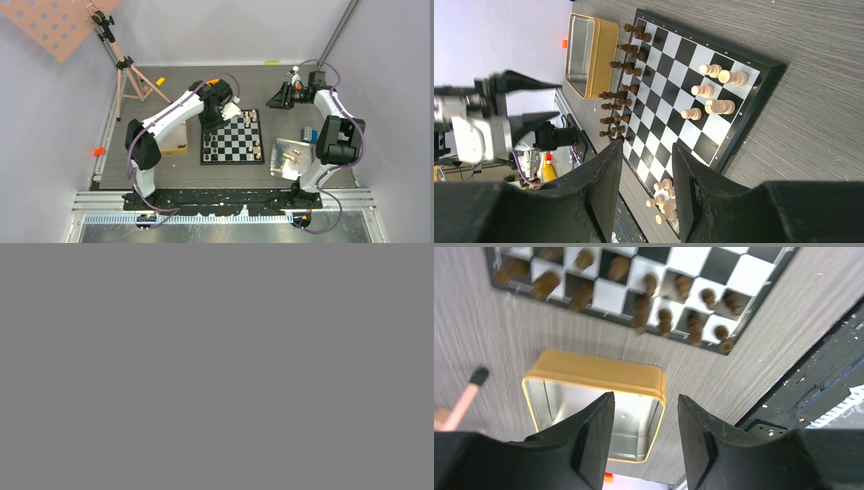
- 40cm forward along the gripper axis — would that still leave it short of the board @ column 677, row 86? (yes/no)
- No
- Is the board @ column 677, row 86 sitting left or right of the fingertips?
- My answer: right.
